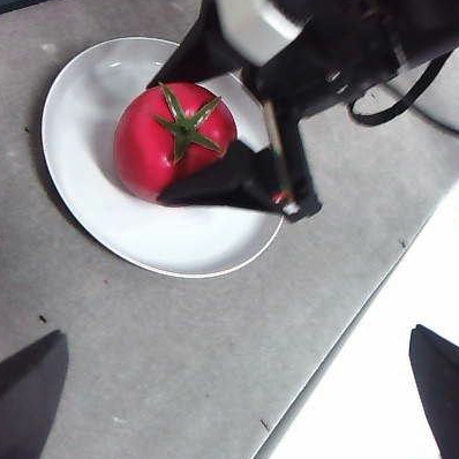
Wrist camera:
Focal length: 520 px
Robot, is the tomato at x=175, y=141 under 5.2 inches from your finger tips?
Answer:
no
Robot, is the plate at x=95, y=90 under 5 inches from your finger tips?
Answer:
no
